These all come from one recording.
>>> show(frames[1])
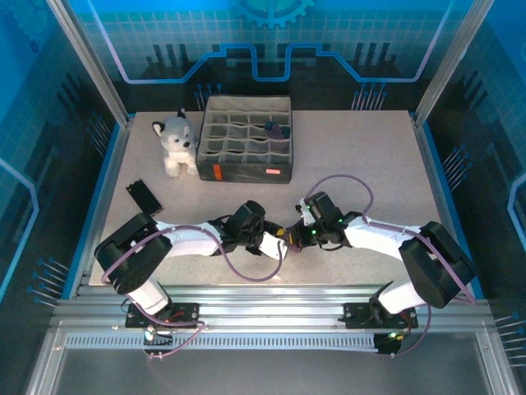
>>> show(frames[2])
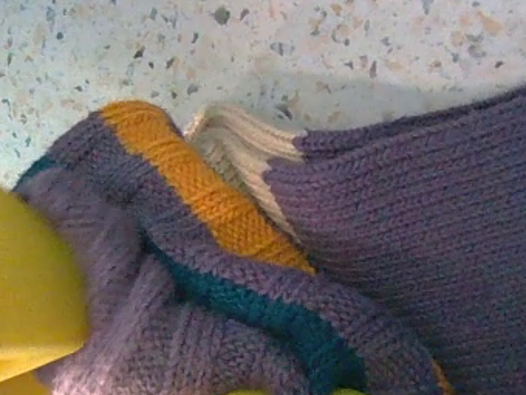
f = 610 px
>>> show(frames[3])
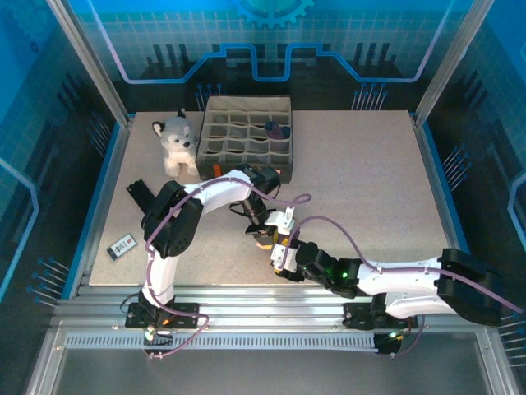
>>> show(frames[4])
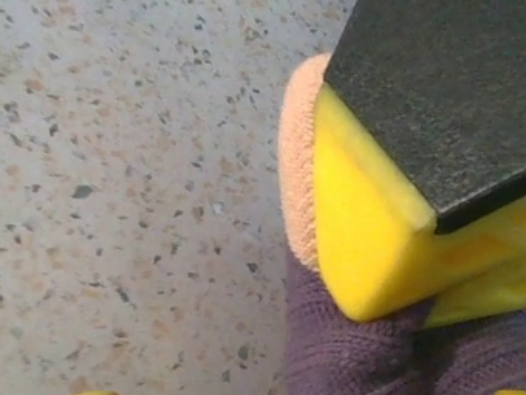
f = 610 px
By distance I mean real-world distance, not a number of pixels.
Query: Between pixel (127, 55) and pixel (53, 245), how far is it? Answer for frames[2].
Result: Approx. 0.061 m
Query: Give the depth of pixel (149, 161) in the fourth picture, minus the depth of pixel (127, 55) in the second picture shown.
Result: 0.030 m
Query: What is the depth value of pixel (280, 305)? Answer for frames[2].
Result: Approx. 0.089 m
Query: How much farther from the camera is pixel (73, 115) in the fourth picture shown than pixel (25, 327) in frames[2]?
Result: 0.086 m
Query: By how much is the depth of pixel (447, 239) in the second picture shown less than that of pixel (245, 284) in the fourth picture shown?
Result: 0.066 m
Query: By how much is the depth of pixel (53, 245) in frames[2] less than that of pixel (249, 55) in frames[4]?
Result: 0.104 m
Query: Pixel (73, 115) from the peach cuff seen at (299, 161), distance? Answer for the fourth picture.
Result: Approx. 0.078 m
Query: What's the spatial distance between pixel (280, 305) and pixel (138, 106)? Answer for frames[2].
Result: Approx. 0.047 m
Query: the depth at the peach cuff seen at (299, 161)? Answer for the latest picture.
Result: Approx. 0.116 m
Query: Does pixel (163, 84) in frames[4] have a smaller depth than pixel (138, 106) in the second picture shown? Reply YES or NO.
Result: NO
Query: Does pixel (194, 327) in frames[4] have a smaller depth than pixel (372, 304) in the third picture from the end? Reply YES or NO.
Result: NO
